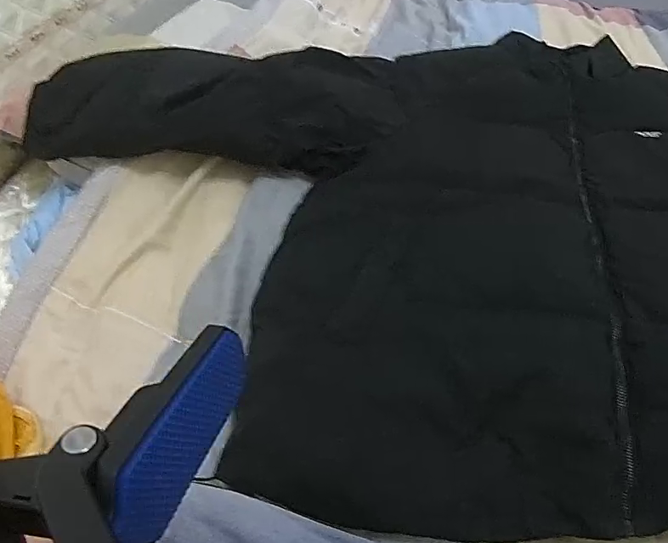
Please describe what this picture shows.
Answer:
A black padded jacket is spread out on multicoloured bedding, with a black and blue gripper finger visible at the lower left.
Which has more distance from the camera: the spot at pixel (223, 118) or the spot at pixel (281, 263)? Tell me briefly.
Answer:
The spot at pixel (223, 118) is more distant.
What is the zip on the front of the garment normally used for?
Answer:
Fastening and unfastening the garment
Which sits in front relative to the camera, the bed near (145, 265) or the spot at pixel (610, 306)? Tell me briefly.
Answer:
The spot at pixel (610, 306) is closer.
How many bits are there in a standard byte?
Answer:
Eight bits
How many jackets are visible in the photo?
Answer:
One jacket
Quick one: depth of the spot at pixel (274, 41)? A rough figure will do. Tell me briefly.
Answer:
Looks like 75 centimetres.
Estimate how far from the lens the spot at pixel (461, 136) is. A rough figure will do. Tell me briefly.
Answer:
The depth is 57 centimetres.
